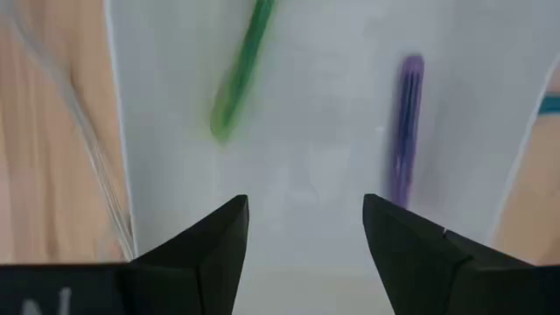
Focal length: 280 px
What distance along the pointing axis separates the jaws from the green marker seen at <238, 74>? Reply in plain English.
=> Ignoring sideways offset, the green marker seen at <238, 74> is ahead of the fingertips along the tool axis by 0.052 m.
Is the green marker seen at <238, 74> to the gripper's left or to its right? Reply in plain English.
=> To grasp the green marker seen at <238, 74>, the jaws have to slide left.
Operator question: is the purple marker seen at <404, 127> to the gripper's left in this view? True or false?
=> False
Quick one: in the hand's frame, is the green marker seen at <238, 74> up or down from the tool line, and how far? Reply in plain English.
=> For the arm to point straight at the green marker seen at <238, 74>, its up/down shift in gripper coordinates is 0.047 m up.
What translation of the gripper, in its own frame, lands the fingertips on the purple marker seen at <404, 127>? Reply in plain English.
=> The hand-frame displacement from the fingertips to the purple marker seen at <404, 127> is 0.056 m right, 0.020 m up and 0.053 m forward.
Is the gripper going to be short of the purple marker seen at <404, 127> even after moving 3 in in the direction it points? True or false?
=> False
